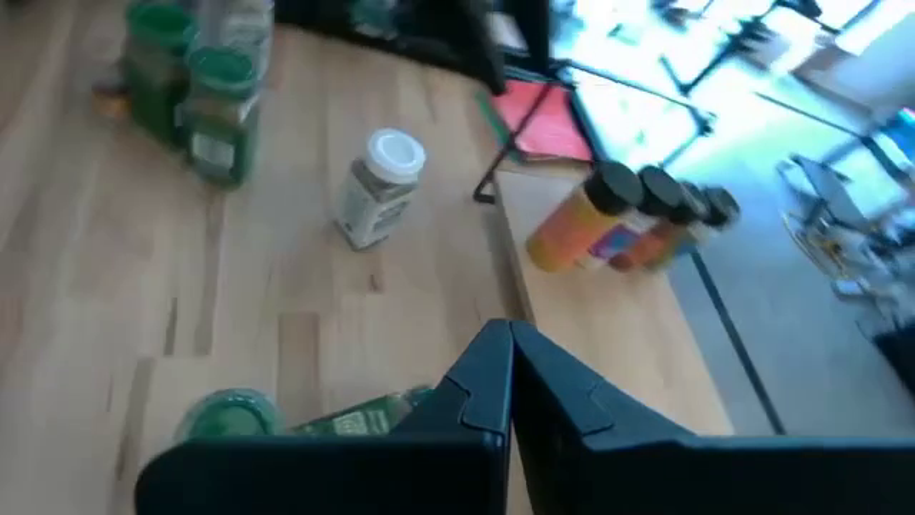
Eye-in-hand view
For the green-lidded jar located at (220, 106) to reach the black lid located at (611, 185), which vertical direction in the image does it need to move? down
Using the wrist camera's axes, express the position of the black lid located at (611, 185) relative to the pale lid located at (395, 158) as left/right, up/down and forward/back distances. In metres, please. right by 0.165; down by 0.018; forward by 0.014
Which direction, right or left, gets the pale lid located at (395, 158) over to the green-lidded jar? left
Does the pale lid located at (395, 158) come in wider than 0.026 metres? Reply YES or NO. YES
